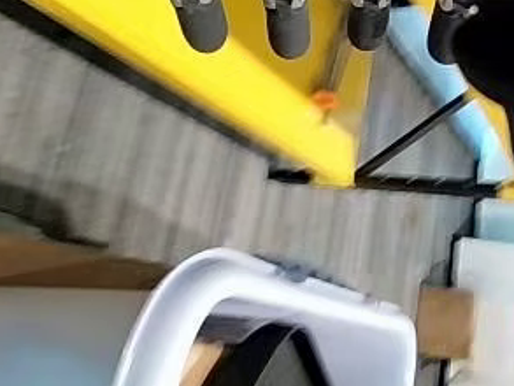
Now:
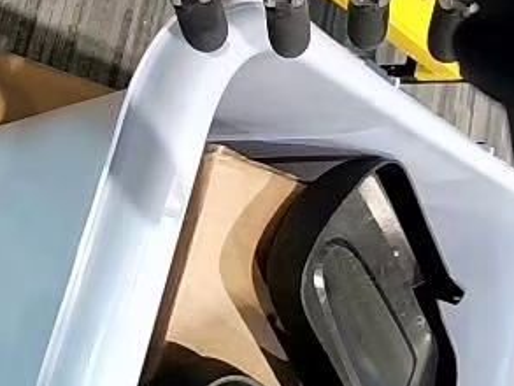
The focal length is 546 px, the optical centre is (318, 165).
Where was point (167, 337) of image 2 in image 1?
out of view
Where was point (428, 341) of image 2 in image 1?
out of view
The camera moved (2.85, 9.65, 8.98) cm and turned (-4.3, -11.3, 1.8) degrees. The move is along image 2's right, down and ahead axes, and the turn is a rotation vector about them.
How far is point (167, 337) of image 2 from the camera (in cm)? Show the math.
Match in image 1: out of view, so can't triangulate
Estimated depth ≈ 27.1 cm
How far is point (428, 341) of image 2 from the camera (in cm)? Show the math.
Match in image 1: out of view, so can't triangulate
Estimated depth ≈ 42.3 cm
